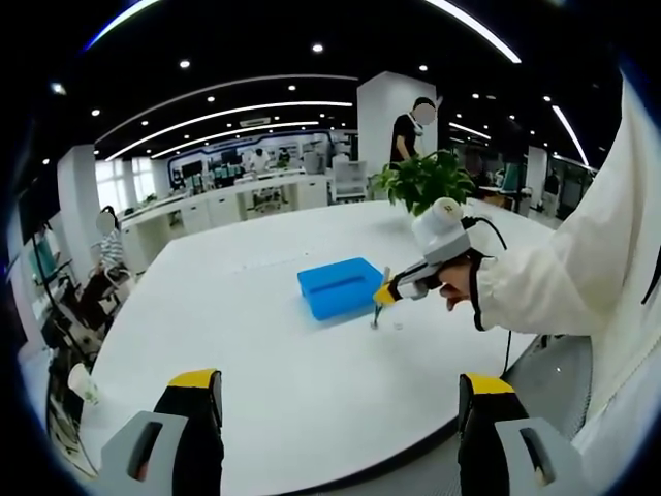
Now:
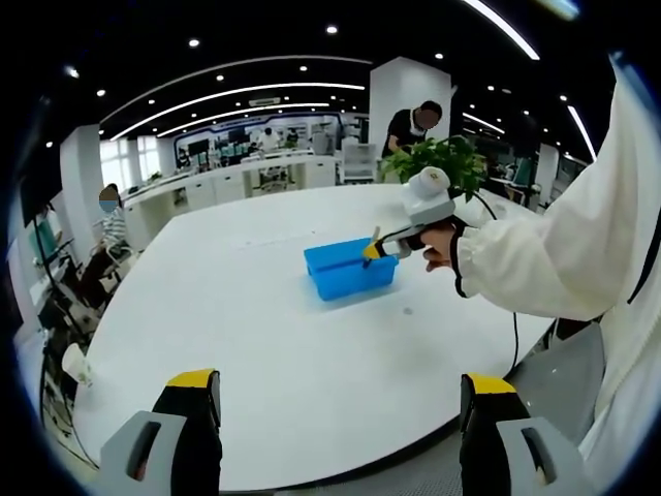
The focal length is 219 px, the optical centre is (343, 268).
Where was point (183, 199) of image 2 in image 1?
[178, 222]
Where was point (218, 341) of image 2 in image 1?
[220, 361]
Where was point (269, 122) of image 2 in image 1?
[260, 142]
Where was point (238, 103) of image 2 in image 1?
[229, 124]
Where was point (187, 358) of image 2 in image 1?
hidden
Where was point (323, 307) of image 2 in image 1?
[318, 326]
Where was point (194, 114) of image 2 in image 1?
[187, 135]
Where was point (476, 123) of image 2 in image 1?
[463, 132]
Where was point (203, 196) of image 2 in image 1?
[199, 219]
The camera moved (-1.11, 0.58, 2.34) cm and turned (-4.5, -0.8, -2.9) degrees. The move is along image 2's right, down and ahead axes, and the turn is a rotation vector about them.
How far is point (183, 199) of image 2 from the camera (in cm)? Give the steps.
Match in image 1: (178, 222)
Lens distortion: too large to triangulate
Depth by eye ≈ 314.3 cm
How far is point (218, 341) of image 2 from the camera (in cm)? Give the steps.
Match in image 1: (220, 361)
Lens distortion: too large to triangulate
Depth by eye ≈ 31.1 cm
